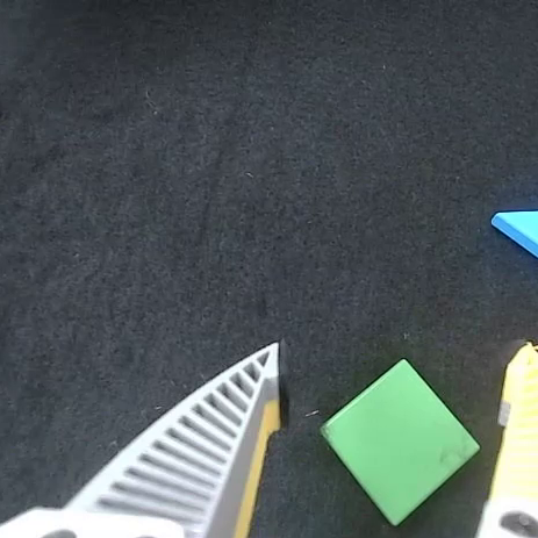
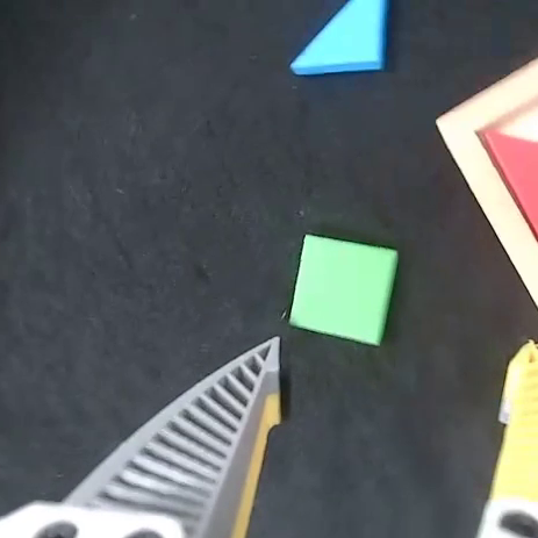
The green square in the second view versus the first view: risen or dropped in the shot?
Risen

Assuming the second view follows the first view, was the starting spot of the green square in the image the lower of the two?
Yes

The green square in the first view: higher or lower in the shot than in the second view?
Lower

